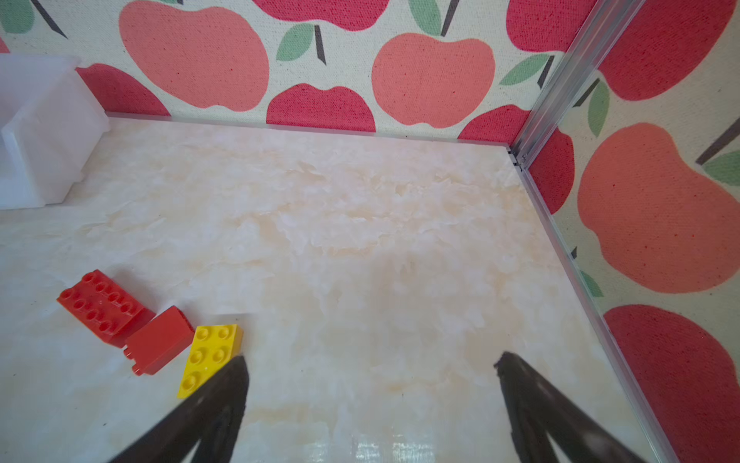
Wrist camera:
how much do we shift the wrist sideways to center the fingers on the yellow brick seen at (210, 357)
left by 12.7 cm
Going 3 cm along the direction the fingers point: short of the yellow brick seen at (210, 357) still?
yes
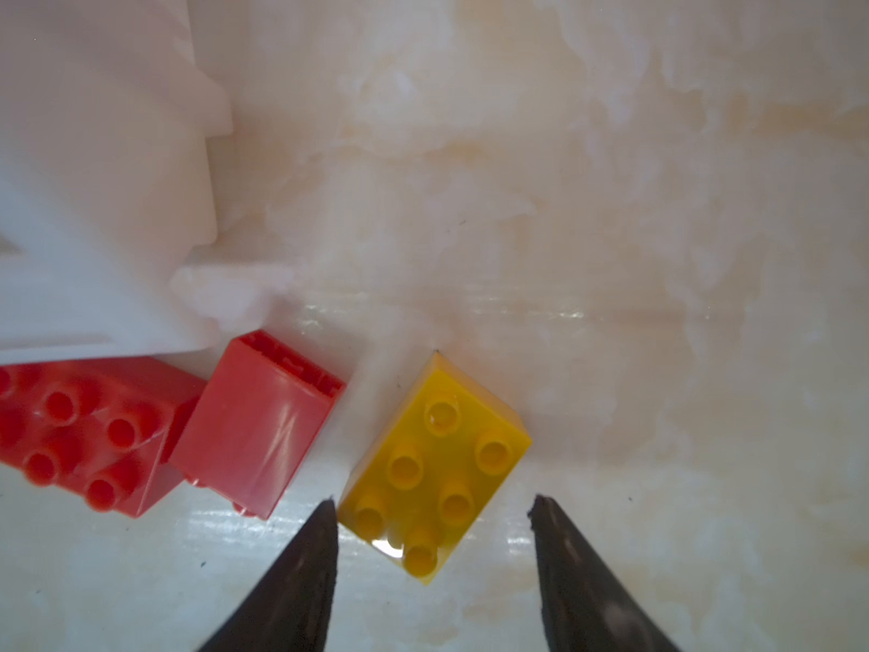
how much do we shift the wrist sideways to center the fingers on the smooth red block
left by 4.8 cm
